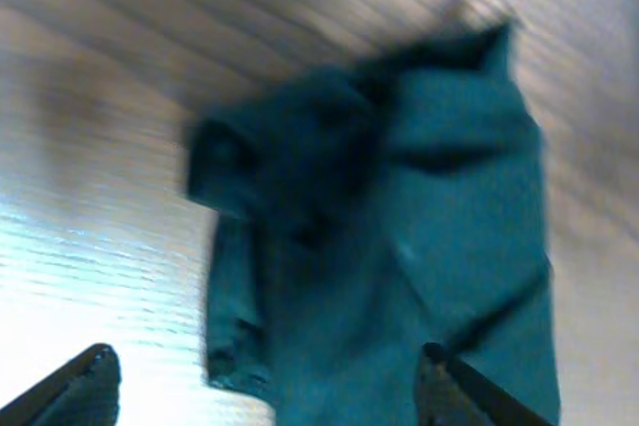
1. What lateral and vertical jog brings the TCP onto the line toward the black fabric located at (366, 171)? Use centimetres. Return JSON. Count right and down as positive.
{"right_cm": 3.8, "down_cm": -0.9}
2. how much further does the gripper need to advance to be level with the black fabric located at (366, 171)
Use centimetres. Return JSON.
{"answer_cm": 8.2}
